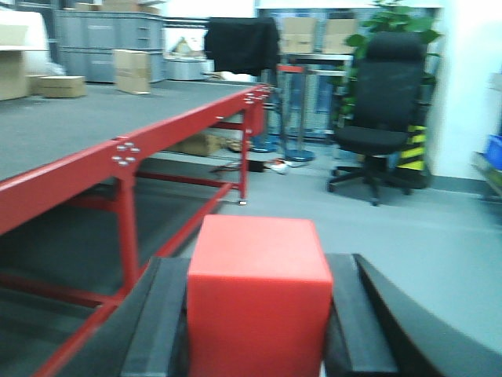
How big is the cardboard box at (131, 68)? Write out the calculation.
True size ≈ 22.6 cm
Endpoints: (131, 50), (131, 93)
Size in the image = 93 − 50 = 43 px
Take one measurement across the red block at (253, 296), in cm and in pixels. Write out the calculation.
True size ≈ 3.5 cm
Endpoints: (187, 296), (331, 296)
Size in the image = 331 − 187 = 144 px
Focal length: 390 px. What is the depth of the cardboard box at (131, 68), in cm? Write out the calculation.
Distance = focal length × true size ÷ size in the image = 390 × 22.6 ÷ 43 = 205.0 cm
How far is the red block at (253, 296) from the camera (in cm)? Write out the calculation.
Distance = focal length × true size ÷ size in the image = 390 × 3.5 ÷ 144 = 9.5 cm
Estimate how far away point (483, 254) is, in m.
2.107
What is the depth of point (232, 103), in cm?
218.5
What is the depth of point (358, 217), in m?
2.543
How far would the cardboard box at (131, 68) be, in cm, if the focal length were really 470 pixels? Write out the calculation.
Distance = focal length × true size ÷ size in the image = 470 × 22.6 ÷ 43 = 247.0 cm
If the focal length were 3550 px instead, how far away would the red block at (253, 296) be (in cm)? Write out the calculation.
Distance = focal length × true size ÷ size in the image = 3550 × 3.5 ÷ 144 = 86.3 cm
